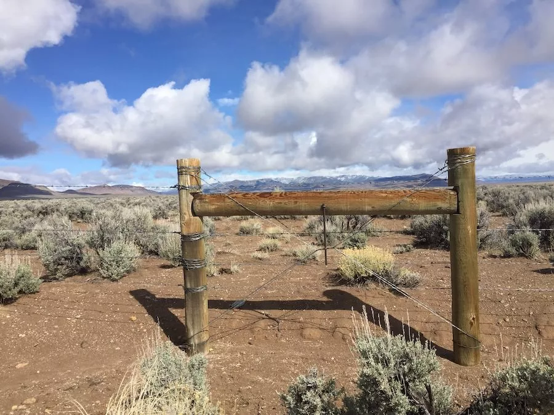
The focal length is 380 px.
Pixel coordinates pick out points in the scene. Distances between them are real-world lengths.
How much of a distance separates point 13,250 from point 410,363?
13174 millimetres

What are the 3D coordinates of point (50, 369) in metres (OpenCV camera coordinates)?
(-2.62, 1.88, 4.35)

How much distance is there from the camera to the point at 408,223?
1605 centimetres

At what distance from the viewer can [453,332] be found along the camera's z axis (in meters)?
4.22

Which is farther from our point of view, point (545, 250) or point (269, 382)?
point (545, 250)

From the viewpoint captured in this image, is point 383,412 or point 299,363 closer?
point 383,412

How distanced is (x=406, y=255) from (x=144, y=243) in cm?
692

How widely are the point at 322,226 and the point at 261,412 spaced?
437 inches

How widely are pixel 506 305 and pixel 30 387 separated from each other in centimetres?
609

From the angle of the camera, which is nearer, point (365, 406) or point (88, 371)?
point (365, 406)

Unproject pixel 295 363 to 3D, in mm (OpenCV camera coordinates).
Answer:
(208, 1787, 4312)

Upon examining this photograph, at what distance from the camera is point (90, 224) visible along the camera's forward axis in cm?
977

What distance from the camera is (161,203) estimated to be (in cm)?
2606

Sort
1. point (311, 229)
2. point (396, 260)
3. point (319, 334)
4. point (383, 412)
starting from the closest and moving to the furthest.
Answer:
point (383, 412)
point (319, 334)
point (396, 260)
point (311, 229)

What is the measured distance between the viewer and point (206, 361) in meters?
3.51

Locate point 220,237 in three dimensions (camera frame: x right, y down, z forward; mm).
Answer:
(-2111, 1108, 14086)

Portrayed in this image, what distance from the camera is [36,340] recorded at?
17.0ft

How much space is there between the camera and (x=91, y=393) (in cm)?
361

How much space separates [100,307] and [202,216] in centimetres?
278

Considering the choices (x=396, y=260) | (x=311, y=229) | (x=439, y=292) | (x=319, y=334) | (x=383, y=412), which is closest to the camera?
(x=383, y=412)

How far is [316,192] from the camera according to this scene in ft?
14.2

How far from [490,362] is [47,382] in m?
4.80

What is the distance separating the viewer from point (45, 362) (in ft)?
15.1
